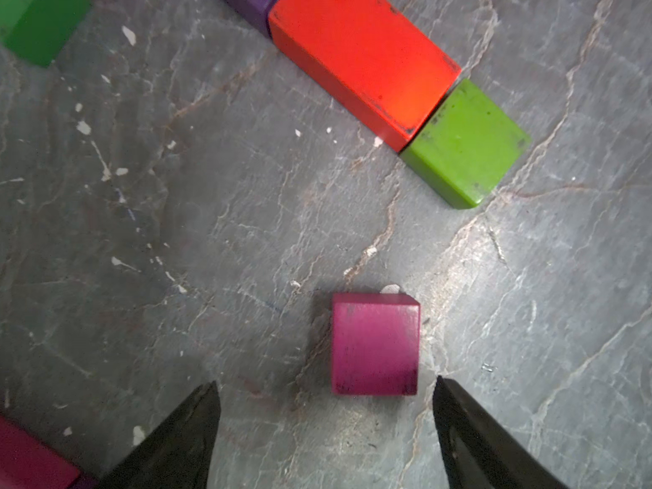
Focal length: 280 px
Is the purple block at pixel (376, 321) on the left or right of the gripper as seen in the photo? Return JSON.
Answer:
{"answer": "right"}
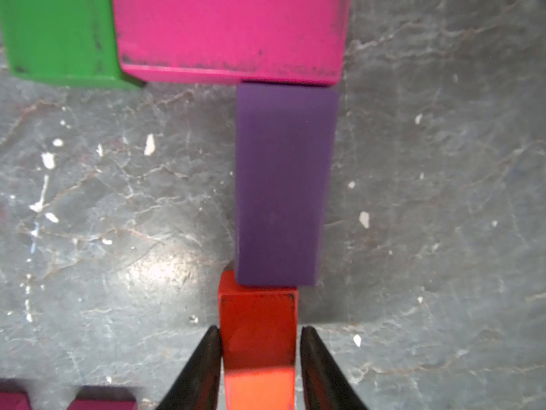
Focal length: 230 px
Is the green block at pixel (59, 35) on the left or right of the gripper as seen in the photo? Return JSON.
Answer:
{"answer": "left"}
